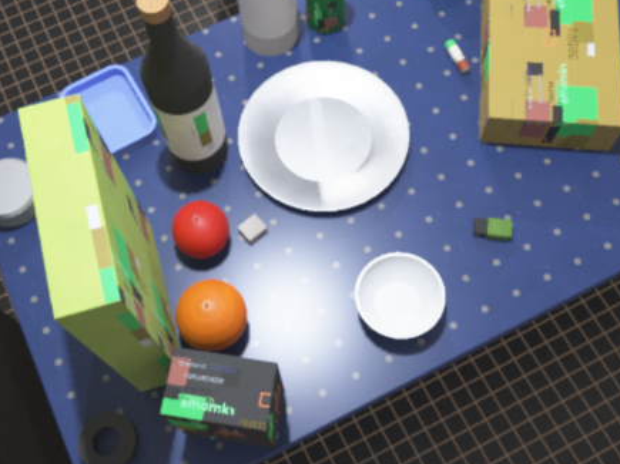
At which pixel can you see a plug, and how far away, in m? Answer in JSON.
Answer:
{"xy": [493, 228], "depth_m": 0.954}

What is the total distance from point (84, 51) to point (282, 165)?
115.7cm

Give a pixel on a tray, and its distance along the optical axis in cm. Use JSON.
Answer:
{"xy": [116, 108], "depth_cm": 104.1}

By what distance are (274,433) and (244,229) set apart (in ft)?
0.844

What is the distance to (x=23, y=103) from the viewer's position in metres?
1.905

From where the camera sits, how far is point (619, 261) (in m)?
0.950

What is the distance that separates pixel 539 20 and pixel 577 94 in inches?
4.60

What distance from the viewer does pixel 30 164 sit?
2.172 ft

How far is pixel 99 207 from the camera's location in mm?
646

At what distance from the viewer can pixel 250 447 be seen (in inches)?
34.47

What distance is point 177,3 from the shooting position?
6.587 feet

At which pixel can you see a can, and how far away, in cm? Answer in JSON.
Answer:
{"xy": [4, 192], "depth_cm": 96.2}

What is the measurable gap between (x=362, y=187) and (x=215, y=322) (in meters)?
0.262

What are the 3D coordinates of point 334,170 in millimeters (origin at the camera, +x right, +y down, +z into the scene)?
(31, -80, 999)

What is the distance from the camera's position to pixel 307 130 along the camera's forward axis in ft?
3.353

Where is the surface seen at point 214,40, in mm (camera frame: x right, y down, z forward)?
(-134, -268, 1083)

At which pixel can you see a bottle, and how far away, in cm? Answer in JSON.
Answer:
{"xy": [180, 88], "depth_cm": 82.6}

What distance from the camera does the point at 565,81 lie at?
0.973 m
